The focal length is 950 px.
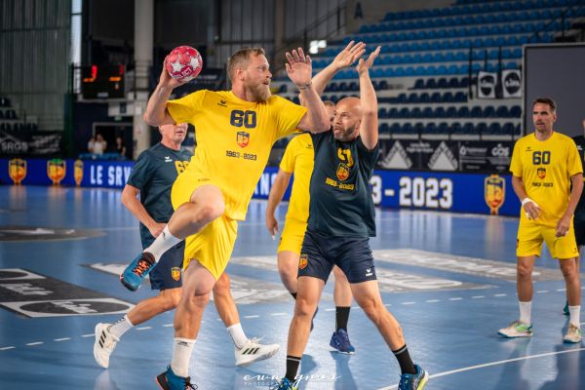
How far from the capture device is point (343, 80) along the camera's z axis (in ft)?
107

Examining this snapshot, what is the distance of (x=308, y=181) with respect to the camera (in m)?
8.13

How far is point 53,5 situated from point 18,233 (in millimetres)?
26424

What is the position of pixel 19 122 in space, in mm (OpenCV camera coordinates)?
(-11416, -3043, 39844)

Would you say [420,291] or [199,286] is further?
[420,291]

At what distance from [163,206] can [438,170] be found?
1674 cm

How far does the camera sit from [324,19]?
37406mm

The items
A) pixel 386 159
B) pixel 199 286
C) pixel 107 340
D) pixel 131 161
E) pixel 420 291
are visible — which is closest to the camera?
pixel 199 286

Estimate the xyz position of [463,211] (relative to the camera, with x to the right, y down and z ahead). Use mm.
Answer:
(4090, 385, 22734)

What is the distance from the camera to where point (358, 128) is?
650cm

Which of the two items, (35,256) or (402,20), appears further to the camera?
(402,20)

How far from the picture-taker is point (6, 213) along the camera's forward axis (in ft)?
68.9

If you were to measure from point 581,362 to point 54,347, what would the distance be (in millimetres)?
4338

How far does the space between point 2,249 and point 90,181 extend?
17.5m

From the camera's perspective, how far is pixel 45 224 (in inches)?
727

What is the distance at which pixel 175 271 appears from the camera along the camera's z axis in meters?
7.38

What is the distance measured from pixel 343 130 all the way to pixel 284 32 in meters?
33.4

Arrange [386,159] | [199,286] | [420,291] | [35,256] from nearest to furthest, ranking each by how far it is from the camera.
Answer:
1. [199,286]
2. [420,291]
3. [35,256]
4. [386,159]

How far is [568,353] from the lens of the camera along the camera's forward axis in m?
8.03

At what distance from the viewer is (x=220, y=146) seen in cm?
621

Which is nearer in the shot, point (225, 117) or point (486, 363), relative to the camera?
point (225, 117)

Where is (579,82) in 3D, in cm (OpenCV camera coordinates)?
(536, -210, 1775)

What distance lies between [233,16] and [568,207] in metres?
34.1
